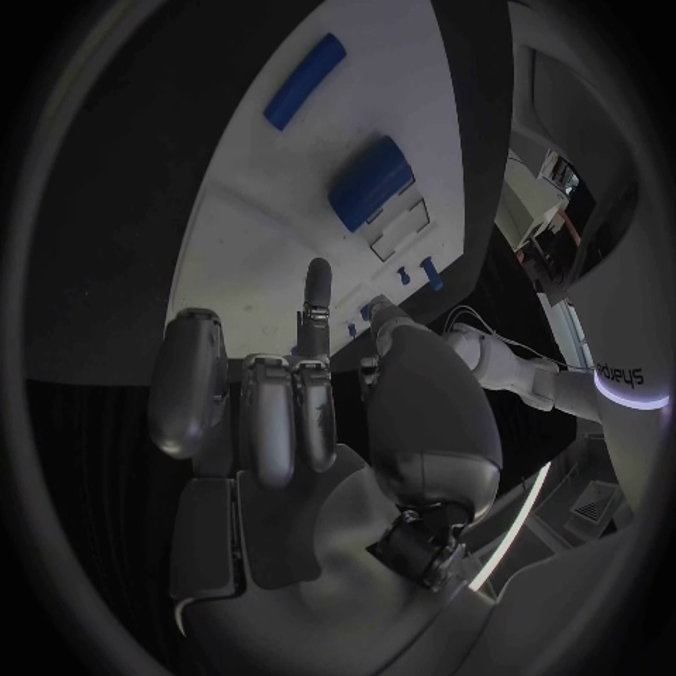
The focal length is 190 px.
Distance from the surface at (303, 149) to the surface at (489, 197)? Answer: 28.9 centimeters.
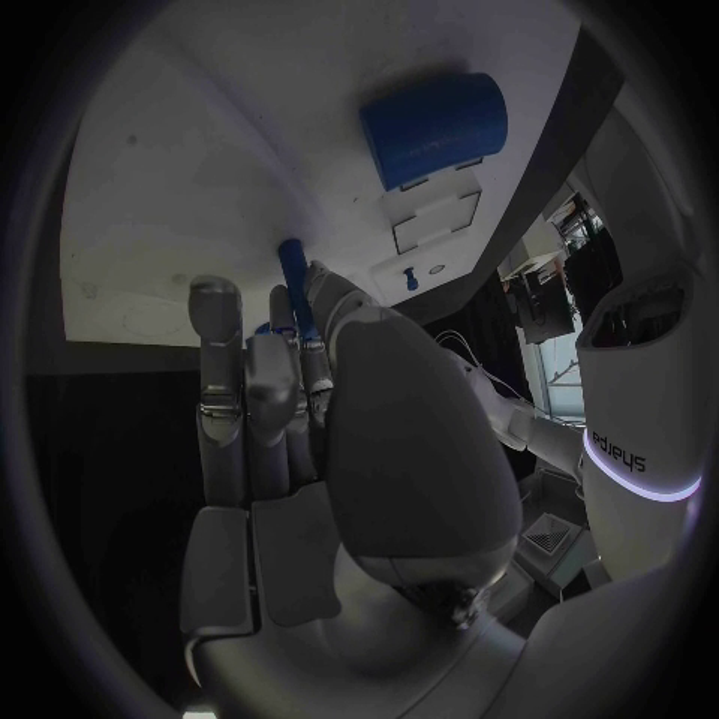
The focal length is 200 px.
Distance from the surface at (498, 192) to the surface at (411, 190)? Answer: 10.4 centimeters.
